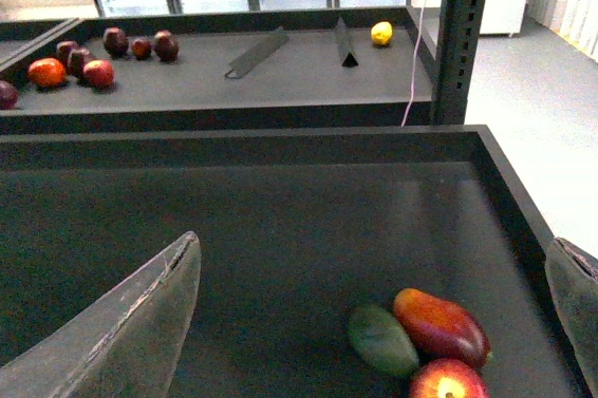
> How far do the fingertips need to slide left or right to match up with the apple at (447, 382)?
Approximately 98 mm right.
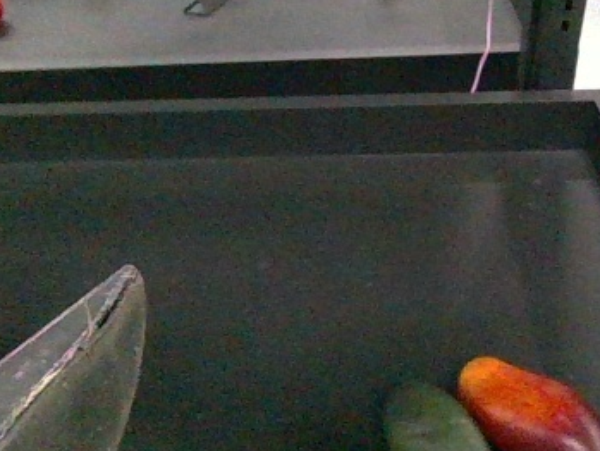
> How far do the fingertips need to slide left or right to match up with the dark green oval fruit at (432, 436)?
Approximately 35 mm right.
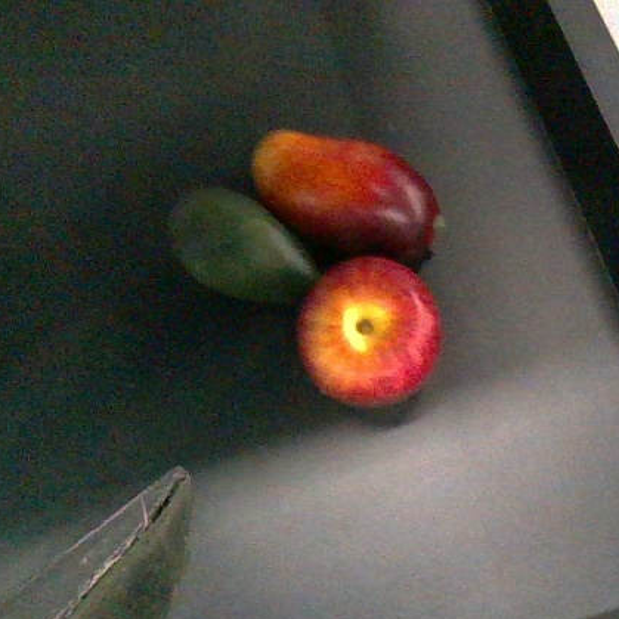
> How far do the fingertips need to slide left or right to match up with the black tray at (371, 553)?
Approximately 17 mm left.
